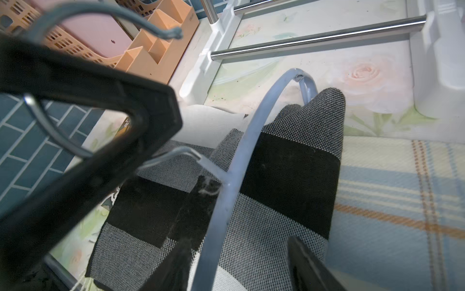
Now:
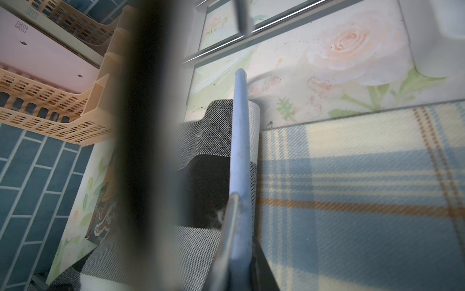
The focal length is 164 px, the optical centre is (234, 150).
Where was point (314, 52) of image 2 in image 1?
[333, 75]
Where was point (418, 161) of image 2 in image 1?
[406, 181]
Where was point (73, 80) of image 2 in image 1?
[103, 44]
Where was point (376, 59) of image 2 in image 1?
[386, 92]
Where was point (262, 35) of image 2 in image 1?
[290, 49]
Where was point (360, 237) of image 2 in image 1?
[348, 234]
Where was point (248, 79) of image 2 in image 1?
[272, 84]
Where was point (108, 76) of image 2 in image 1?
[140, 49]
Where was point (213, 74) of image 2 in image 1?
[237, 72]
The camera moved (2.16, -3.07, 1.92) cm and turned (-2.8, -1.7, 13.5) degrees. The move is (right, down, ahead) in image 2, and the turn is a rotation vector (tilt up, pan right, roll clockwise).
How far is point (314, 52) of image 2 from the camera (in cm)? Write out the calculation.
Match in image 1: (333, 75)
Lens distortion: small, but non-square pixels can throw off triangulation
Depth ~ 23.6 cm
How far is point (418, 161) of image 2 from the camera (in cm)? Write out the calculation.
Match in image 1: (406, 181)
Lens distortion: small
Corrected for the turn = (406, 181) rotated by (2.8, 1.7, -13.5) degrees = (418, 131)
Shift in y = 131 - 161 = -30 px
Pixels from centre = 131 - 150 = -19 px
Depth = (focal length * move down - pixels from centre * move ahead) / shift = (164 * (-3.07) - (-19) * 1.92) / (-30) = (-503.48 - (-36.48)) / (-30) = -467 / (-30) = 15.6 cm
